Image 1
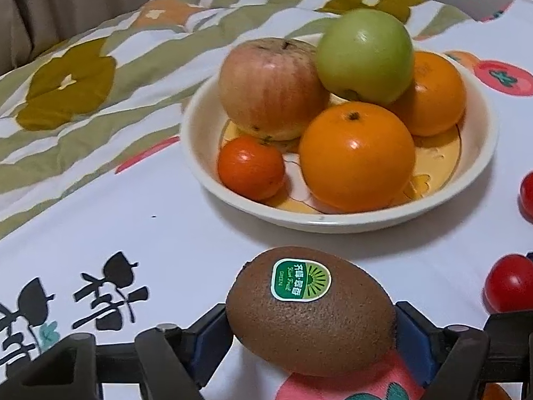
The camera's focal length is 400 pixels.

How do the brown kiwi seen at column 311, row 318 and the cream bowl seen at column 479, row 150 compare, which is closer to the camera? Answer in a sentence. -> The closer one is the brown kiwi.
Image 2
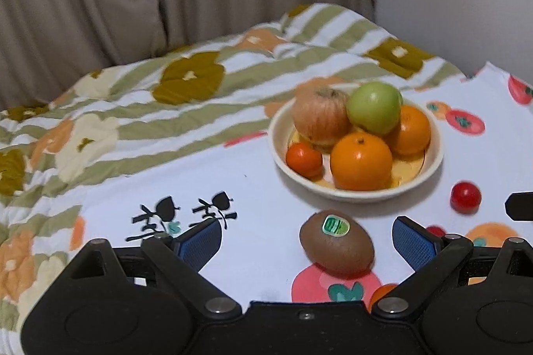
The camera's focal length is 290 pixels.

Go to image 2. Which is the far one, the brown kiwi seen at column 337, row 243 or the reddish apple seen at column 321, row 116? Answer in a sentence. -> It would be the reddish apple.
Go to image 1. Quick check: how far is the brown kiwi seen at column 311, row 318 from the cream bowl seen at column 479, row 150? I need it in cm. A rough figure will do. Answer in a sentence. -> They're about 15 centimeters apart.
